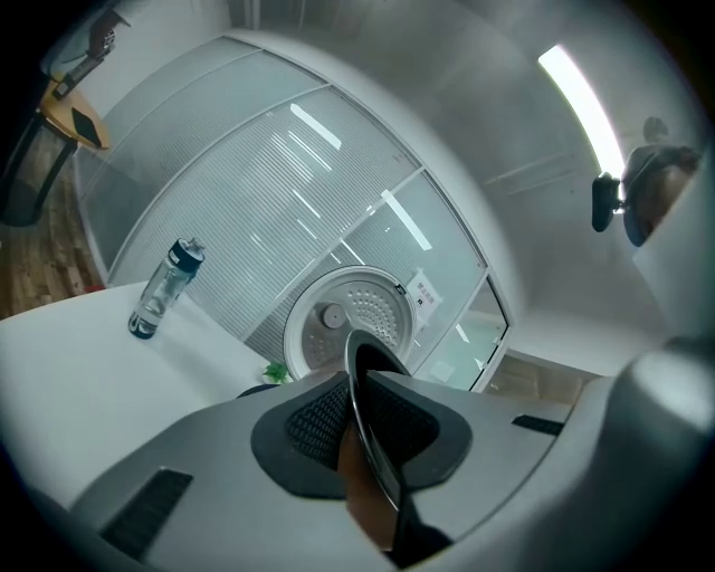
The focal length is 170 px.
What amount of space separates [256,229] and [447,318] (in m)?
1.478

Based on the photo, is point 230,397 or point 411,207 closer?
point 230,397

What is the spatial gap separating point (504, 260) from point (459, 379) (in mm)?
1361

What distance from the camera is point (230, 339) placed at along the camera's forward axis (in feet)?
1.749

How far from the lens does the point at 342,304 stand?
28.9 centimetres

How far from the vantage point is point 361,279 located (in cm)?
29.6

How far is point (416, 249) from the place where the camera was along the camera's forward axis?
1135mm

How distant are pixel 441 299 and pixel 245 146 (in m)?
1.755

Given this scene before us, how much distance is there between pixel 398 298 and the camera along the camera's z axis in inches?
13.18

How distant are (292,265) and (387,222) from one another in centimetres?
66.1

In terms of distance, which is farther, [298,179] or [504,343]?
[504,343]

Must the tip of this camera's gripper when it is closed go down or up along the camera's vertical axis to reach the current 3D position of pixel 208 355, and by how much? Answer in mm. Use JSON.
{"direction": "down", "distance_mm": 143}

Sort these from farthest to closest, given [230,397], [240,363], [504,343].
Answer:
[504,343] → [240,363] → [230,397]

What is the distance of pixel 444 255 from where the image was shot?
3.979 ft

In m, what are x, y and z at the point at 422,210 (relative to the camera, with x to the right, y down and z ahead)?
(0.500, -0.579, 1.147)

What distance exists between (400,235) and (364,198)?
34.1cm

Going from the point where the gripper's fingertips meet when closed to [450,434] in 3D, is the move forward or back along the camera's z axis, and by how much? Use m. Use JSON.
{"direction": "back", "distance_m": 0.068}

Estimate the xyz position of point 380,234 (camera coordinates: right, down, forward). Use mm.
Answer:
(158, -348, 1054)

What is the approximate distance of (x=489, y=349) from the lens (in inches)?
62.82

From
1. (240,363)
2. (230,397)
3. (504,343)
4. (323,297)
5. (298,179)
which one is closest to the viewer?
(323,297)

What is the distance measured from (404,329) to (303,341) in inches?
8.36

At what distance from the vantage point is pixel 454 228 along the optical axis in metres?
1.246

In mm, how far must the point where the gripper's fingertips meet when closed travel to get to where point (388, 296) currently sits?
230

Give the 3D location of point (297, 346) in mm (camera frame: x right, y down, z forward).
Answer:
(-95, 97, 259)

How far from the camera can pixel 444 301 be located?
1.227 meters

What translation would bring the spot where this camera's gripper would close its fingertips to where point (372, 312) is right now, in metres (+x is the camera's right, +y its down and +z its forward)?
(0.024, -0.006, 0.210)
